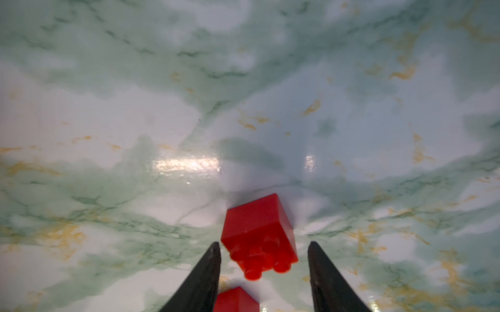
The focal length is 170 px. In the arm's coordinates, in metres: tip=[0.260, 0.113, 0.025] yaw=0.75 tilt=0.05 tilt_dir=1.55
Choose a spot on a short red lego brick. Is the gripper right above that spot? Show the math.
Short red lego brick: pixel (257, 238)
Going straight down, the gripper lands at: (258, 253)
Error right in the image ~ -0.001 m
Error up in the image ~ 0.015 m
Image right, in the arm's axes = (cos(yaw), sin(yaw)) = (cos(0.75), sin(0.75)) = (0.732, 0.682)
Image up, in the arm's axes = (-sin(yaw), cos(yaw)) = (-0.682, 0.732)
Move = error right * image right + error up * image up = -0.001 * (0.732, 0.682) + 0.015 * (-0.682, 0.732) = (-0.011, 0.010) m
Goal = tip + move = (0.260, 0.113) + (-0.011, 0.010) = (0.249, 0.123) m
Distance to move = sqrt((-0.011)**2 + 0.010**2) = 0.015 m
Lined up (within 0.02 m)? 0.015 < 0.02, so yes
